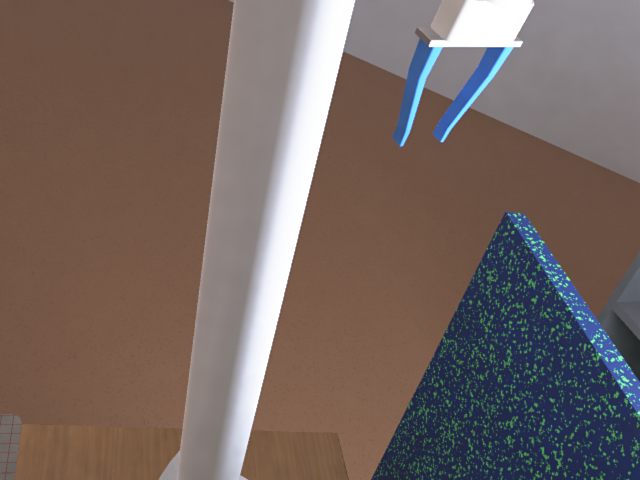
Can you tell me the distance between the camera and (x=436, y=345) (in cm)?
195.4

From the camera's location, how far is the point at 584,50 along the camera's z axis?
310.2cm

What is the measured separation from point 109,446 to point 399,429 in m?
0.315

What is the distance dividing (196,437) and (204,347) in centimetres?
9.1

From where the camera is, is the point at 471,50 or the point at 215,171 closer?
the point at 215,171

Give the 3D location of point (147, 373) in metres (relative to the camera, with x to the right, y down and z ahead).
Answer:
(-0.378, 0.292, 1.607)

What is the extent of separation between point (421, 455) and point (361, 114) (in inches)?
93.48

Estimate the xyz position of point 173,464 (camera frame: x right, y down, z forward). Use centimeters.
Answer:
(-11.1, 17.0, 55.5)

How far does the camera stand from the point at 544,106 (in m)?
3.271

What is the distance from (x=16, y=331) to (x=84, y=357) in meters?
0.161

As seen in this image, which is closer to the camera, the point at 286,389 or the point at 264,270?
the point at 264,270

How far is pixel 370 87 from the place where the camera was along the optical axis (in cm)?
328.3

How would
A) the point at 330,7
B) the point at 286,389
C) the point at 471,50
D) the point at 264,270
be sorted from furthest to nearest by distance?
the point at 471,50 > the point at 286,389 > the point at 264,270 > the point at 330,7

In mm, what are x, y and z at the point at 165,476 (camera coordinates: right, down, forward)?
(-116, 177, 550)

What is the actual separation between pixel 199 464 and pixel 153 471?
230mm

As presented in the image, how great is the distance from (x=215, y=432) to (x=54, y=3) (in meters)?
3.035

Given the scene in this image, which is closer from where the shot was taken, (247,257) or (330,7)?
(330,7)

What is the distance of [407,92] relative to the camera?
25.50 inches

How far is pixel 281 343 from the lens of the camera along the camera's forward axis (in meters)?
1.799

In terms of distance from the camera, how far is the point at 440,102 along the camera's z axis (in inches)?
132.56

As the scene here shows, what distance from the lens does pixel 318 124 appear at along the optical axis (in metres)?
0.309

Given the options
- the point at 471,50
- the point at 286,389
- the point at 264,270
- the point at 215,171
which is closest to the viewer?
the point at 215,171

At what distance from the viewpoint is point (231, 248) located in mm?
350
